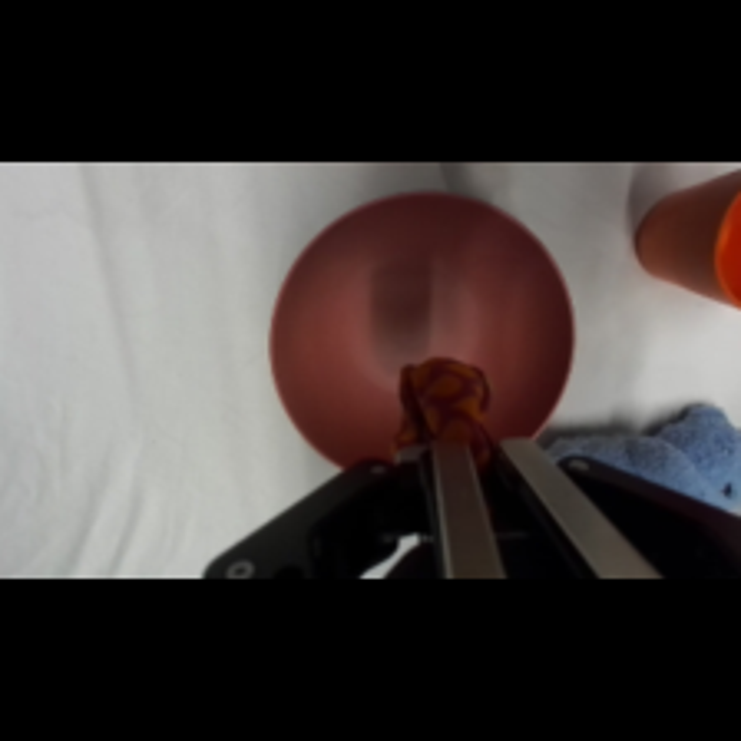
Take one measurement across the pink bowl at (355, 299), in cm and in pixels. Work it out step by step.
Physical span ~ 16.6 cm
Opposite edges: (272, 347), (565, 299)
Apparent span = sqrt((565 - 272)**2 + (347 - 299)**2) = 297 px
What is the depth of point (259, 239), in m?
0.266
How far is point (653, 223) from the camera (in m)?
0.244
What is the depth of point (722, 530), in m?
0.081
